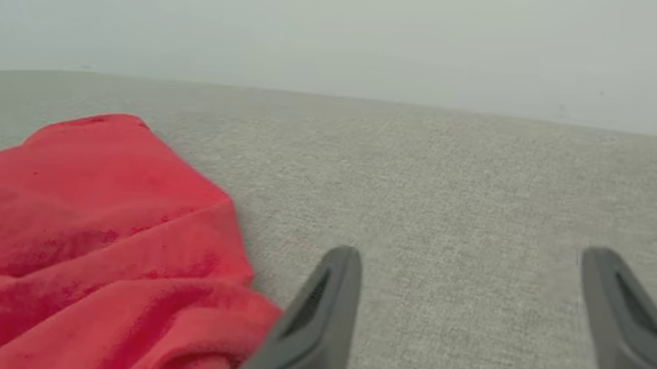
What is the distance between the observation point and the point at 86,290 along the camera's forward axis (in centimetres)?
23.9

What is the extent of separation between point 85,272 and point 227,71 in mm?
523

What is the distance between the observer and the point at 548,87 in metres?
0.546

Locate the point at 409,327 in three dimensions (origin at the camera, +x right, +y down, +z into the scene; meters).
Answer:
(0.032, 0.058, 0.225)

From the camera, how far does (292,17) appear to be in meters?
0.659

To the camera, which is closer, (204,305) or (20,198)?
(204,305)

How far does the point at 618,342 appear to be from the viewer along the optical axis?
2.93 inches

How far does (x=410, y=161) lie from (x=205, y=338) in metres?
0.195

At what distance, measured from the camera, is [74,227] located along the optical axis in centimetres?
27.3

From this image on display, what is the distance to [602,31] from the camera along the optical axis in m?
0.497

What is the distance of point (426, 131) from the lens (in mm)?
393

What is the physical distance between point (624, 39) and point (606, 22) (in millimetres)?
24

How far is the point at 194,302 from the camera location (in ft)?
0.711

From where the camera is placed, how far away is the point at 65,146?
1.205ft

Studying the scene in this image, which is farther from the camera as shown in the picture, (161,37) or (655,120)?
(161,37)

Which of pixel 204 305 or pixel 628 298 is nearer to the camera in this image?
pixel 628 298

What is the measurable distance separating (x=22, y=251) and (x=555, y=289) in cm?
22.7

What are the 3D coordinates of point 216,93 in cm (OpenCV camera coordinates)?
(-9.1, -7.7, 52.0)

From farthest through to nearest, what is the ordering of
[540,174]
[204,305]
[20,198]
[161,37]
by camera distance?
[161,37] > [540,174] > [20,198] > [204,305]

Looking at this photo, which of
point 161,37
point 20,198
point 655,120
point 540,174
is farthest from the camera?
point 161,37

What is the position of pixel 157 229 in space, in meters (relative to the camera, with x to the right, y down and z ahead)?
(-0.071, 0.020, 0.262)

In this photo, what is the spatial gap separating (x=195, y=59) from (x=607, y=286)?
0.720 meters

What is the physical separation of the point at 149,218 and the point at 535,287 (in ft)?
0.590
